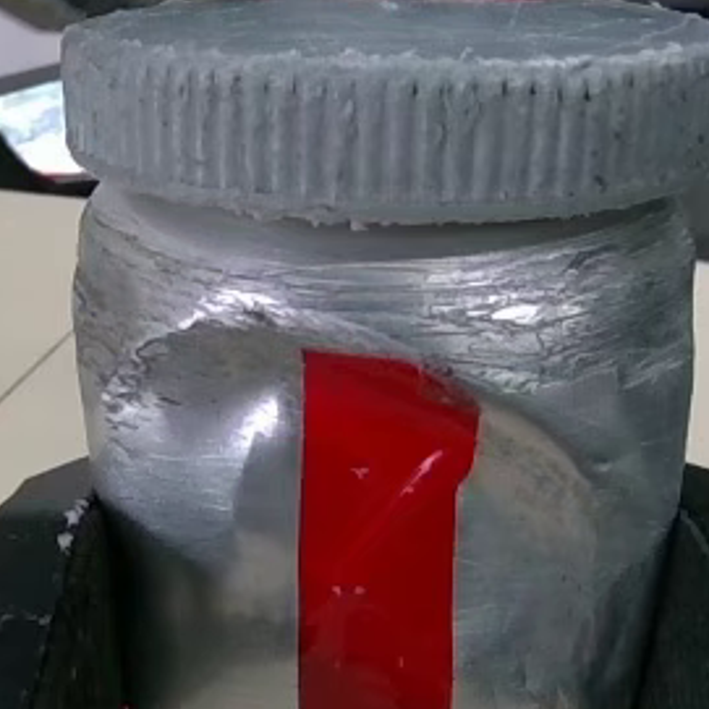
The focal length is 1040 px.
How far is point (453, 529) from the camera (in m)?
0.069
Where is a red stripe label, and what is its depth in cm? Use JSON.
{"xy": [383, 634], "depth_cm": 7.2}
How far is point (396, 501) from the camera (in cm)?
6.8
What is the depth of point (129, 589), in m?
0.083
